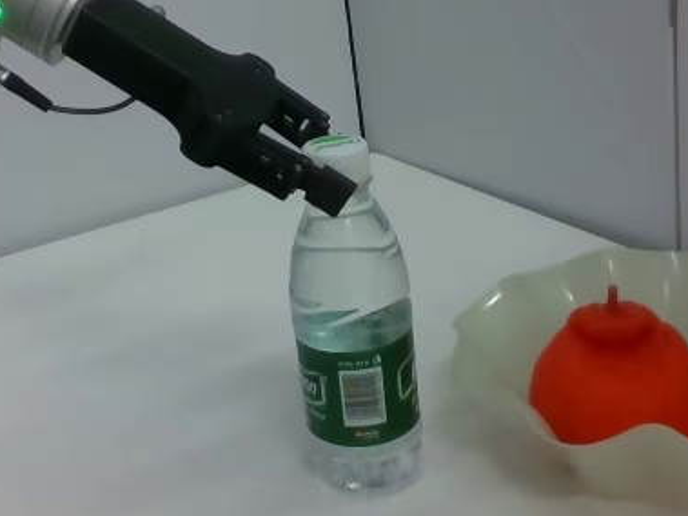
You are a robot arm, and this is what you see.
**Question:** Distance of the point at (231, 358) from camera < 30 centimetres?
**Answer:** No

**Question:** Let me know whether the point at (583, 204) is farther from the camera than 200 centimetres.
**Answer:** No

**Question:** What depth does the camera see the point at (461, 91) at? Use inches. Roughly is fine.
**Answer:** 37 inches

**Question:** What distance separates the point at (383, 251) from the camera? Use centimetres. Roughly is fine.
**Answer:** 54 centimetres

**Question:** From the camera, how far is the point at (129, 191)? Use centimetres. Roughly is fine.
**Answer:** 100 centimetres

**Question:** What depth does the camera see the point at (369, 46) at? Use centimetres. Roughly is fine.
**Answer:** 104 centimetres

